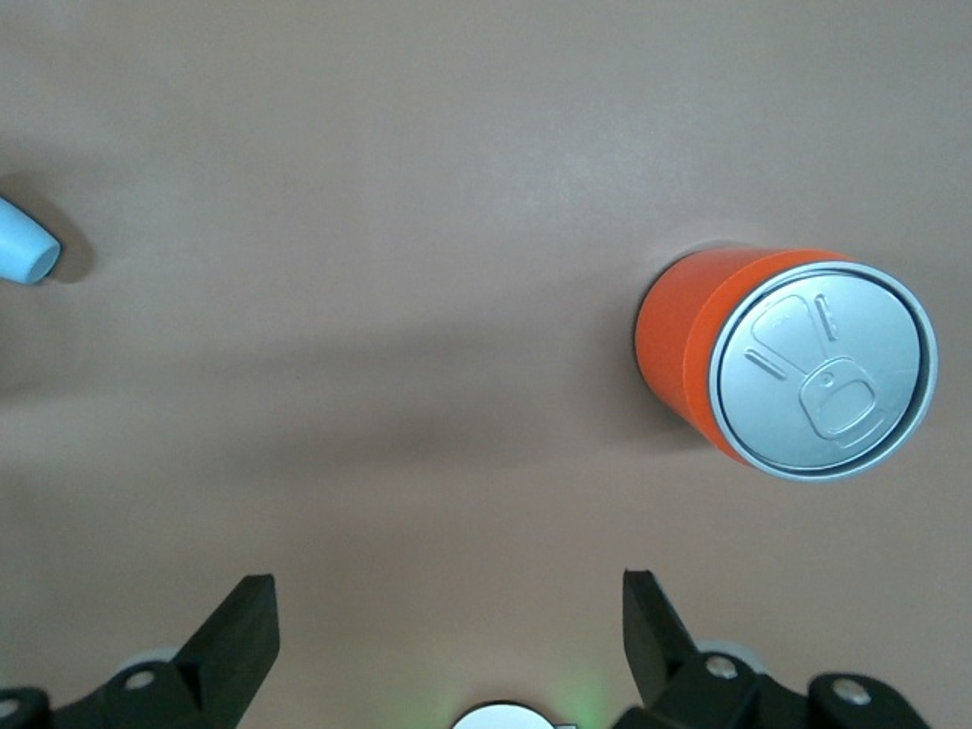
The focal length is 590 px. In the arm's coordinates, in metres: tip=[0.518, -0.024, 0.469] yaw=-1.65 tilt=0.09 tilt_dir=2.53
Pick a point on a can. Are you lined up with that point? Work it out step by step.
Can: pixel (795, 356)
Going straight down, the gripper lands at: (494, 338)
Error right in the picture ≈ 0.223 m
Error up in the picture ≈ 0.014 m (as if seen from straight overhead; perspective puts the point's pixel below the landing spot)
Picture right, in the arm's axes = (cos(yaw), sin(yaw)) = (cos(-1.65), sin(-1.65)) = (-0.079, -0.997)
Picture up, in the arm's axes = (-sin(yaw), cos(yaw)) = (0.997, -0.079)
Move = error right × picture right + error up × picture up = 0.223 × (-0.079, -0.997) + 0.014 × (0.997, -0.079) = (-0.004, -0.223) m
Goal = tip + move = (0.518, -0.024) + (-0.004, -0.223) = (0.514, -0.247) m
Length of the move = √((-0.004)² + (-0.223)²) = 0.223 m
Lined up (within 0.02 m)? 0.223 ≥ 0.02, so no
